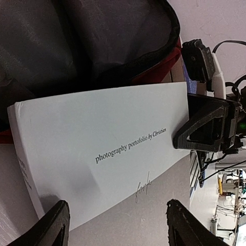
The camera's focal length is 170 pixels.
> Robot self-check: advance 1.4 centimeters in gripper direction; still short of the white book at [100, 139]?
Yes
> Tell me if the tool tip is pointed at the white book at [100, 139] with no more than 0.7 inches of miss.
No
